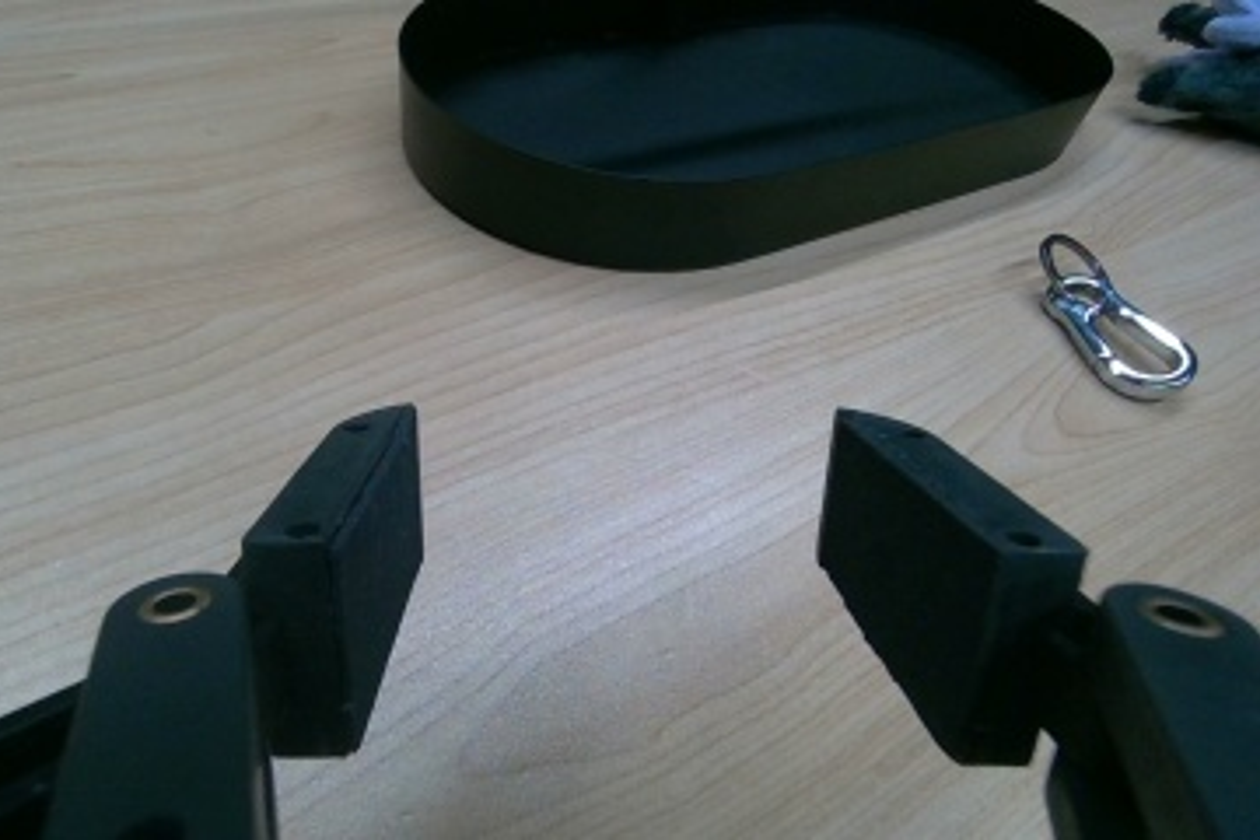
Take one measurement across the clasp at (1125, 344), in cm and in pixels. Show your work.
Physical size ≈ 5.2 cm
Edge pixels: (1040, 265), (1175, 391)
Size in pixels = √((1175 − 1040)² + (391 − 265)²) = 185 px
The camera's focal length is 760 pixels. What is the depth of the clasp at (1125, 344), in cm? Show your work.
Depth = focal length × physical size ÷ size in pixels = 760 × 5.2 ÷ 185 = 21.4 cm
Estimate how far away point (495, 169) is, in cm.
21.2
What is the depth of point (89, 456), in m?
0.163
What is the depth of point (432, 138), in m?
0.224
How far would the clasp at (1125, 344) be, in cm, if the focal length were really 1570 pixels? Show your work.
Depth = focal length × physical size ÷ size in pixels = 1570 × 5.2 ÷ 185 = 44.1 cm
